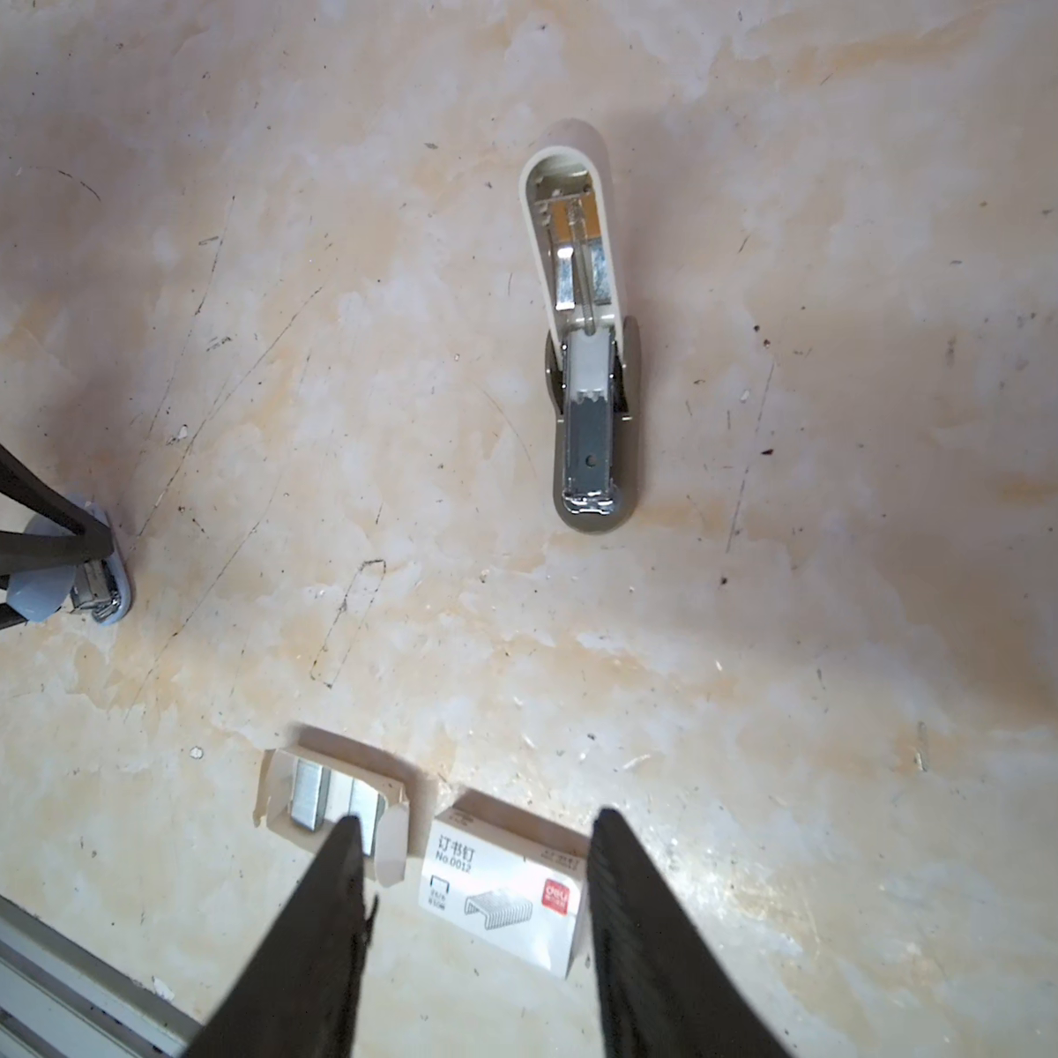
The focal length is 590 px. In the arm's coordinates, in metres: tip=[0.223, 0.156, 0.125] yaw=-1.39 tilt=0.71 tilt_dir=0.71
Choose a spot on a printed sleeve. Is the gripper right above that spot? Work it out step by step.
Printed sleeve: at (502, 893)
Where the gripper would land: (605, 718)
Offset right in the image ≈ -0.033 m
Offset up in the image ≈ -0.053 m
Image right, in the arm's axes = (cos(yaw), sin(yaw)) = (cos(-1.39), sin(-1.39)) = (0.180, -0.984)
Image up, in the arm's axes = (-sin(yaw), cos(yaw)) = (0.984, 0.180)
Move = offset right × image right + offset up × image up = -0.033 × (0.180, -0.984) + (-0.053) × (0.984, 0.180) = (-0.058, 0.023) m
Target = tip + move = (0.223, 0.156) + (-0.058, 0.023) = (0.165, 0.179) m
Length of the move = √((-0.058)² + 0.023²) = 0.062 m
Lined up (within 0.02 m)? 0.062 ≥ 0.02, so no
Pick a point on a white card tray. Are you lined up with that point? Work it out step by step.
White card tray: at (276, 787)
Where the gripper would land: (605, 718)
Offset right in the image ≈ -0.132 m
Offset up in the image ≈ -0.032 m
Image right, in the arm's axes = (cos(yaw), sin(yaw)) = (cos(-1.39), sin(-1.39)) = (0.180, -0.984)
Image up, in the arm's axes = (-sin(yaw), cos(yaw)) = (0.984, 0.180)
Move = offset right × image right + offset up × image up = -0.132 × (0.180, -0.984) + (-0.032) × (0.984, 0.180) = (-0.055, 0.124) m
Target = tip + move = (0.223, 0.156) + (-0.055, 0.124) = (0.168, 0.280) m
Length of the move = √((-0.055)² + 0.124²) = 0.136 m
Lined up (within 0.02 m)? 0.136 ≥ 0.02, so no
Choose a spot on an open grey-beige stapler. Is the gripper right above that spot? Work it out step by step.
Open grey-beige stapler: at (584, 367)
Where the gripper would land: (605, 718)
Offset right in the image ≈ 0.002 m
Offset up in the image ≈ 0.107 m
Image right, in the arm's axes = (cos(yaw), sin(yaw)) = (cos(-1.39), sin(-1.39)) = (0.180, -0.984)
Image up, in the arm's axes = (-sin(yaw), cos(yaw)) = (0.984, 0.180)
Move = offset right × image right + offset up × image up = 0.002 × (0.180, -0.984) + 0.107 × (0.984, 0.180) = (0.106, 0.017) m
Target = tip + move = (0.223, 0.156) + (0.106, 0.017) = (0.329, 0.173) m
Length of the move = √(0.106² + 0.017²) = 0.107 m
Lined up (within 0.02 m)? 0.107 ≥ 0.02, so no
